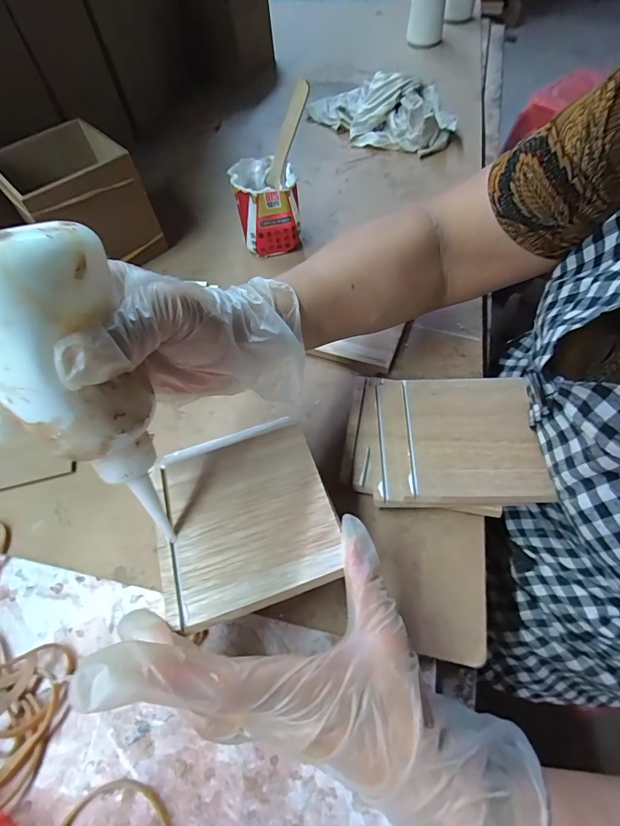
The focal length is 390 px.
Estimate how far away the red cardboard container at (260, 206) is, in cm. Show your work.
Edge pixels: (257, 158), (282, 254)
True size ≈ 11.3 cm
Size in the image = √((282 − 257)² + (254 − 158)²) = 99 px
Distance = focal length × true size ÷ size in the image = 390 × 11.3 ÷ 99 = 44.5 cm
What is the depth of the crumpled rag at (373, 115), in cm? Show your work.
Edge pixels: (308, 104), (457, 128)
True size ≈ 21.8 cm
Size in the image = √((457 − 308)² + (128 − 104)²) = 151 px
Distance = focal length × true size ÷ size in the image = 390 × 21.8 ÷ 151 = 56.3 cm
